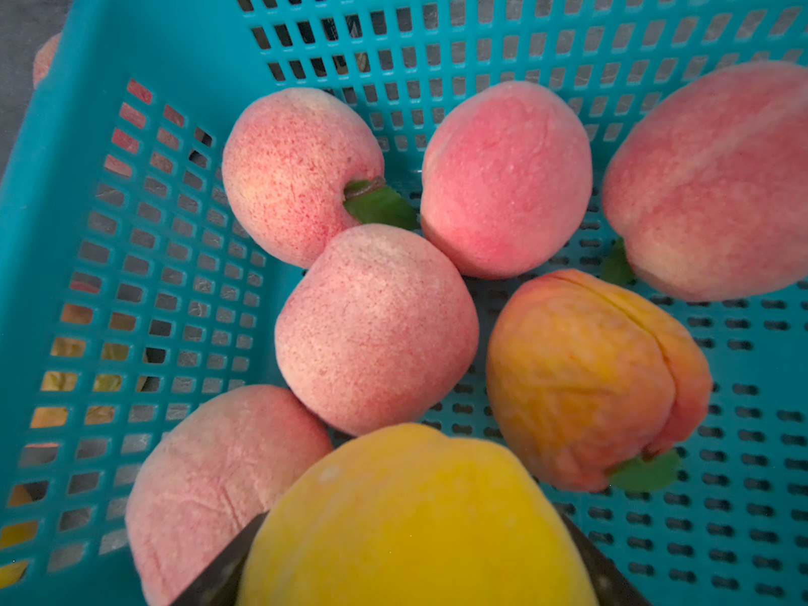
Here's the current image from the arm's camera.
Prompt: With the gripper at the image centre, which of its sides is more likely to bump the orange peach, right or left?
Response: right

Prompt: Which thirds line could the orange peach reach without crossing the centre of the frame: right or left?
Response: right

